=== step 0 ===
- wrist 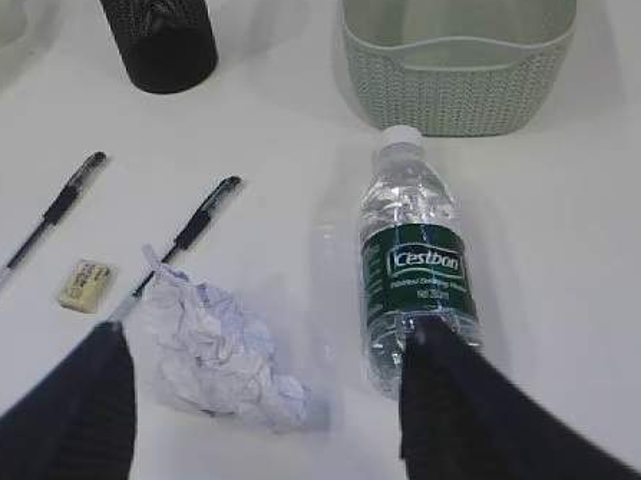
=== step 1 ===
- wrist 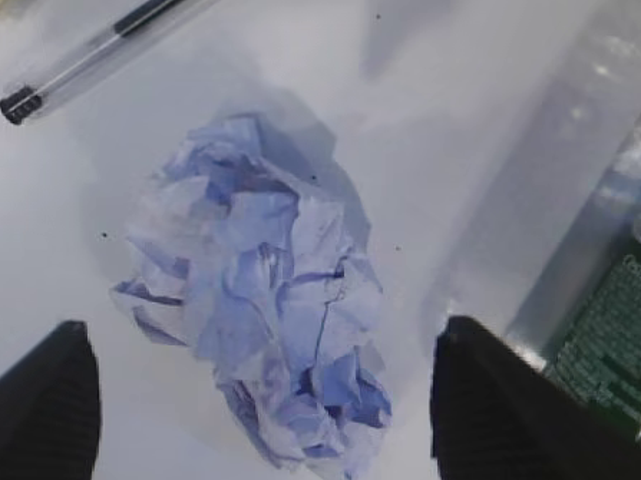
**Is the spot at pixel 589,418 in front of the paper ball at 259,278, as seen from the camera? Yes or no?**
Yes

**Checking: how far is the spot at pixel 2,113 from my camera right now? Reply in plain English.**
Along the camera's viewing axis, the spot at pixel 2,113 is 18.6 centimeters out.

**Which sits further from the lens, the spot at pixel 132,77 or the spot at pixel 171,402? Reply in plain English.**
Looking at the spot at pixel 171,402 and the spot at pixel 132,77, the one further back is the spot at pixel 171,402.

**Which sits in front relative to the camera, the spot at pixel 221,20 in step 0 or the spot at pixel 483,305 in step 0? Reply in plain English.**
Between the spot at pixel 221,20 in step 0 and the spot at pixel 483,305 in step 0, the one that comes first in depth is the spot at pixel 483,305 in step 0.

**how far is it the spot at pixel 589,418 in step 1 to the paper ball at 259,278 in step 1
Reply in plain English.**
The paper ball at 259,278 in step 1 lies at a distance from the spot at pixel 589,418 in step 1 of about 7.9 centimeters.

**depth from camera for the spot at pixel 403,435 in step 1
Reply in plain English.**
The estimated depth of the spot at pixel 403,435 in step 1 from the camera is 24.6 centimeters.

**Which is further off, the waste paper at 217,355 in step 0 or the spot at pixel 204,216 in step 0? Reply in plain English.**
Between the waste paper at 217,355 in step 0 and the spot at pixel 204,216 in step 0, the one lying at greater depth is the spot at pixel 204,216 in step 0.

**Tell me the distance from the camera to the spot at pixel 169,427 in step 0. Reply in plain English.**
The estimated depth of the spot at pixel 169,427 in step 0 from the camera is 40.6 centimeters.

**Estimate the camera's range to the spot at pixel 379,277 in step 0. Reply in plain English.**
By my estimate, the spot at pixel 379,277 in step 0 is 39.5 centimeters from the camera.

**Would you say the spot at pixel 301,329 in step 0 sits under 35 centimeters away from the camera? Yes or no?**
No

